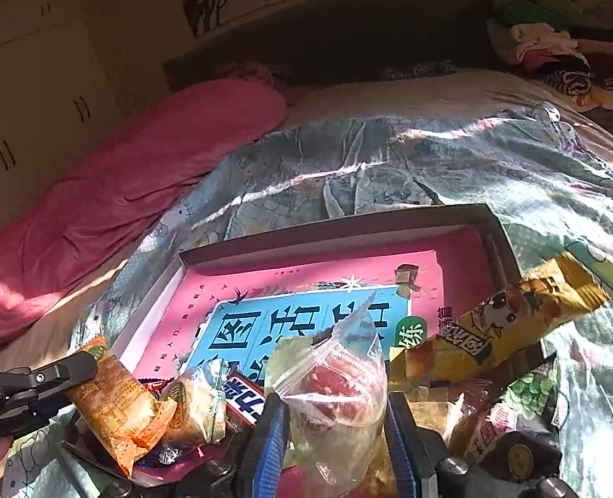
Operator: Work out which of the spot at pixel column 429, row 90 and the spot at pixel column 164, row 221 is closer to the camera.
Robot: The spot at pixel column 164, row 221, it seems.
Operator: Work out which of the spot at pixel column 290, row 147 and the spot at pixel column 456, row 44 is closer to the camera.
Robot: The spot at pixel column 290, row 147, it seems.
Operator: Work out which of the spot at pixel column 567, row 456 and the spot at pixel column 443, row 56 is closer to the camera.
Robot: The spot at pixel column 567, row 456, it seems.
Operator: Tell me how far into the scene the spot at pixel column 353, row 453 sits, measured from the camera.
Robot: The spot at pixel column 353, row 453 sits about 10.1 cm away.
Operator: Estimate, in the real 3D scene, the distance from the spot at pixel column 429, row 90 to the spot at pixel column 353, row 453.
Robot: Around 116.7 cm.
Operator: Can you estimate how far the spot at pixel column 443, row 56 is from the spot at pixel column 164, row 221?
Robot: Close to 169.1 cm.
Operator: Now find how far the spot at pixel column 290, row 147 is from the spot at pixel column 567, row 456.
Robot: Looks like 58.8 cm.
